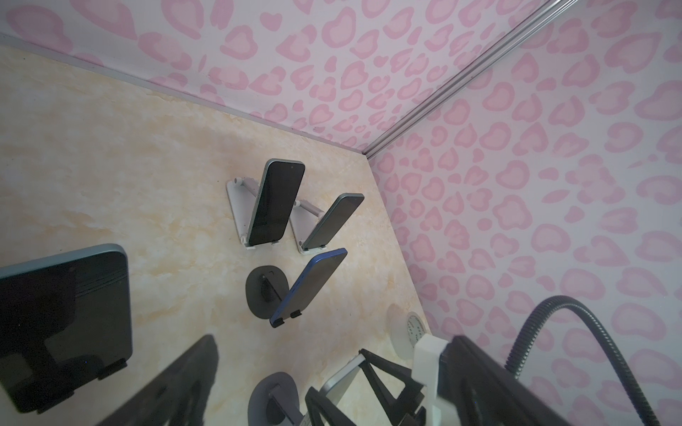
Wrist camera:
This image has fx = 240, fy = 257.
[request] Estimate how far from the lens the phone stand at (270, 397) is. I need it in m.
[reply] 0.34 metres
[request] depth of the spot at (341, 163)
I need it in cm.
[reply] 74 centimetres
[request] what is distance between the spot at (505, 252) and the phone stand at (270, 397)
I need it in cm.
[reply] 64 centimetres
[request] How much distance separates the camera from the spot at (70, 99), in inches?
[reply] 13 inches
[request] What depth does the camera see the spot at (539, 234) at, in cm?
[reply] 59 centimetres
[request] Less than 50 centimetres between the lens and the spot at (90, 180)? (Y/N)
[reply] Y
